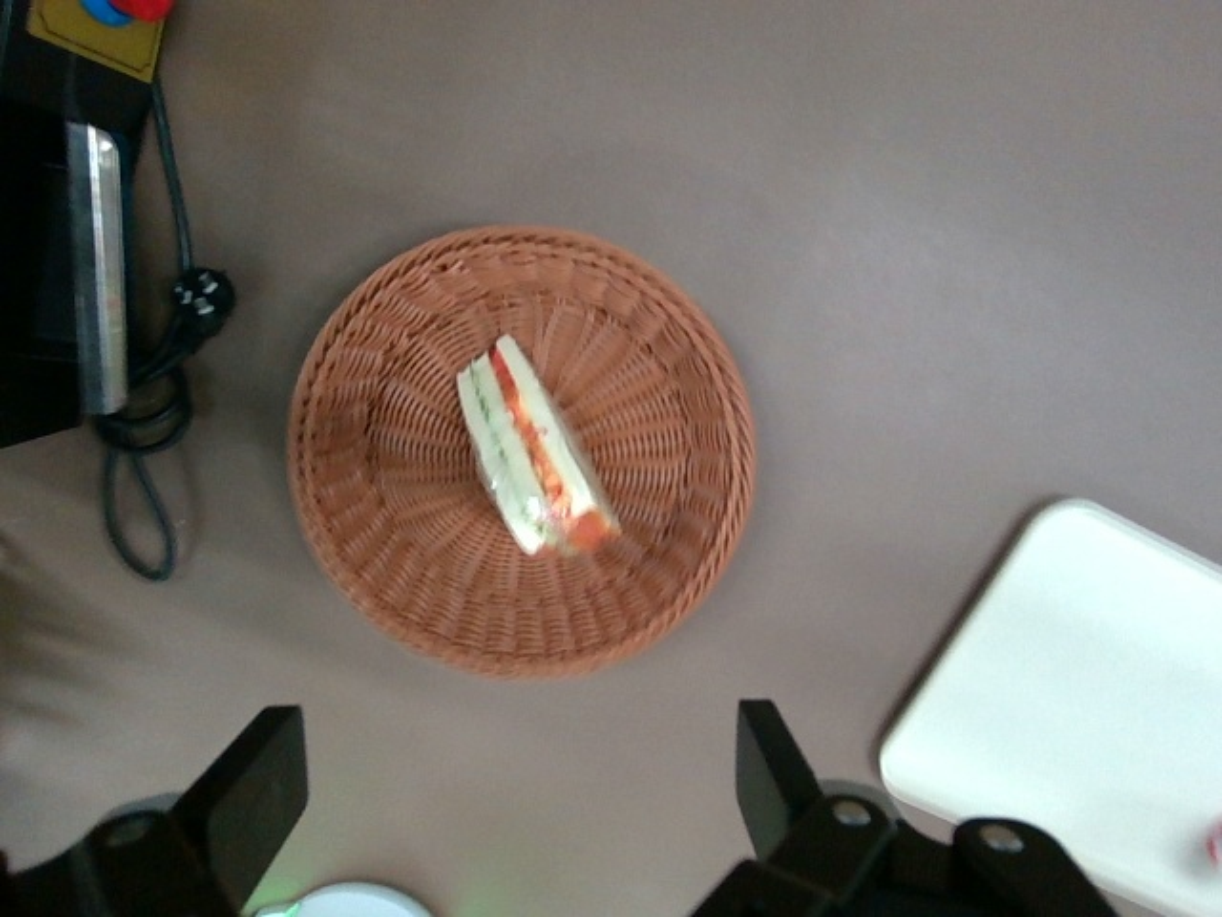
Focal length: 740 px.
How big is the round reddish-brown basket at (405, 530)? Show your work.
Real size ≈ 29.0 cm
Edges: (289, 451), (753, 451)
Apparent size = 753 − 289 = 464 px
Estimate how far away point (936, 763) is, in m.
0.58
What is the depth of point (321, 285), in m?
0.49
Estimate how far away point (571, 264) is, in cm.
44.4
